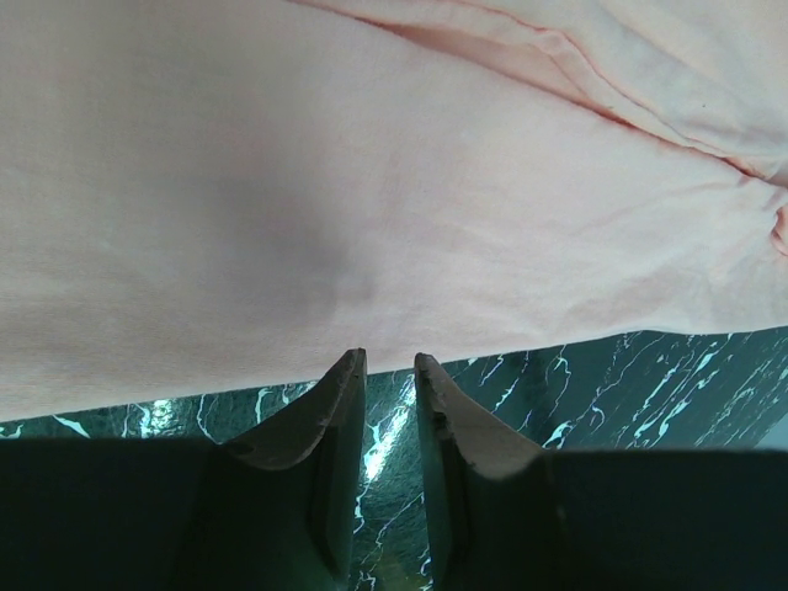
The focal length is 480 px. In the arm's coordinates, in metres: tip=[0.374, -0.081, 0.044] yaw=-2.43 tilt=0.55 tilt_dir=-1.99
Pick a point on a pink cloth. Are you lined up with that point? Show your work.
Pink cloth: pixel (253, 190)
Spot straight below the gripper: (349, 310)
Error right in the image ~ -0.026 m
Error up in the image ~ 0.049 m
Image right, in the arm's axes = (cos(yaw), sin(yaw)) = (cos(-2.43), sin(-2.43)) = (-0.757, -0.653)
Image up, in the arm's axes = (-sin(yaw), cos(yaw)) = (0.653, -0.757)
Move = error right * image right + error up * image up = -0.026 * (-0.757, -0.653) + 0.049 * (0.653, -0.757) = (0.052, -0.020) m
Goal = tip + move = (0.374, -0.081) + (0.052, -0.020) = (0.426, -0.101) m
Distance to move = sqrt(0.052**2 + (-0.020)**2) = 0.056 m
Lined up (within 0.02 m)? 0.056 >= 0.02, so no
